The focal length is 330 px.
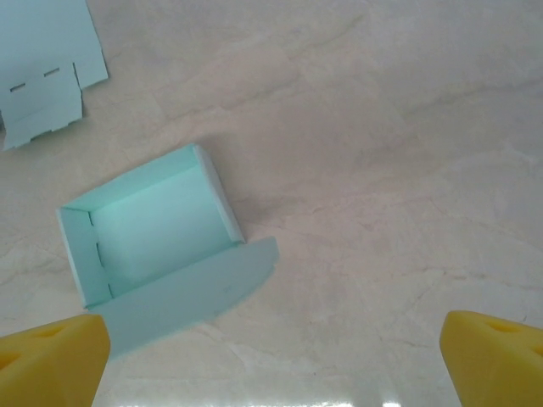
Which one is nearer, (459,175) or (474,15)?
(459,175)

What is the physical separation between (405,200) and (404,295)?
9.0cm

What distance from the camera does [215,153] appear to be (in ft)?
1.158

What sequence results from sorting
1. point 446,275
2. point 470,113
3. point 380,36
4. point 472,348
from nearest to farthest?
point 472,348 < point 446,275 < point 470,113 < point 380,36

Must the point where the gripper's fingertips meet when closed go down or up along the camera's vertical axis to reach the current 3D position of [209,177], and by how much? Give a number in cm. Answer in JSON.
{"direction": "up", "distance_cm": 6.0}

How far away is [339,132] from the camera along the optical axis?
13.47 inches

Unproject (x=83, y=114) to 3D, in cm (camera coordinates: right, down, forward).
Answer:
(-21.1, -10.4, 38.0)

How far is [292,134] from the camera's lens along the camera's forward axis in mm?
347

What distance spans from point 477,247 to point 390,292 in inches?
3.55

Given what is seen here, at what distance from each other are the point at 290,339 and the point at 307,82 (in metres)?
0.262

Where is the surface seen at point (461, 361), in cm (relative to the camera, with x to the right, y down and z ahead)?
(5.0, 4.0, 8.4)

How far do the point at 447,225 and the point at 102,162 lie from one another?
14.27 inches

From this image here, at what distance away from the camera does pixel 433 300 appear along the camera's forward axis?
30.1 cm

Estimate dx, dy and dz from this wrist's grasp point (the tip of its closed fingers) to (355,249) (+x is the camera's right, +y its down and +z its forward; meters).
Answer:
(0.083, 0.008, 0.225)

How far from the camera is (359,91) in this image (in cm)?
34.8

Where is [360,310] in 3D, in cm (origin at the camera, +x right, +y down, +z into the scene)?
(8.6, 9.8, 30.7)

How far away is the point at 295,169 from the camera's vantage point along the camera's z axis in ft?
1.115

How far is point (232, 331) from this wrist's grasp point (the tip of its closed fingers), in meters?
0.242

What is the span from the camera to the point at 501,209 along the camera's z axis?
1.016 ft

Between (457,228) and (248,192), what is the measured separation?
0.204 m

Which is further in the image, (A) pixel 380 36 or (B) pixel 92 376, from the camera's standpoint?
(A) pixel 380 36

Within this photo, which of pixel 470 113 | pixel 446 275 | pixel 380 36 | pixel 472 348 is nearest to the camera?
pixel 472 348

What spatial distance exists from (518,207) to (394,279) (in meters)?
0.134

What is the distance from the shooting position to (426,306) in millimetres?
301

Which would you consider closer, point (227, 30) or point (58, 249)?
point (58, 249)

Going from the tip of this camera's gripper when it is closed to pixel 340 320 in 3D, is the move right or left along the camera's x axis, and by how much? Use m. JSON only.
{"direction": "right", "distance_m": 0.066}

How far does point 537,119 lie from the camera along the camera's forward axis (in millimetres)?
322
